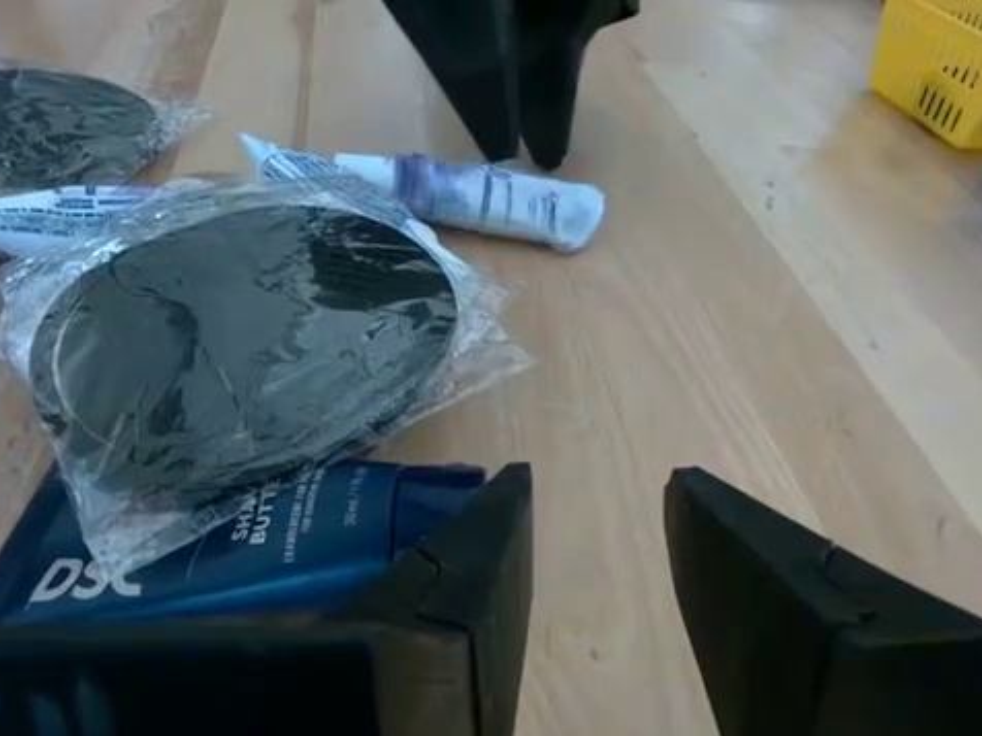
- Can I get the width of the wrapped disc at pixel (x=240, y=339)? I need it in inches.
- 4.0 inches wide.
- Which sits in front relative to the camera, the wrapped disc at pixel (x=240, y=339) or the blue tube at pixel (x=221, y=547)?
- That would be the blue tube.
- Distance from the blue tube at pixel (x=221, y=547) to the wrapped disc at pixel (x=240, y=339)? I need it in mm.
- Straight line: 48 millimeters.
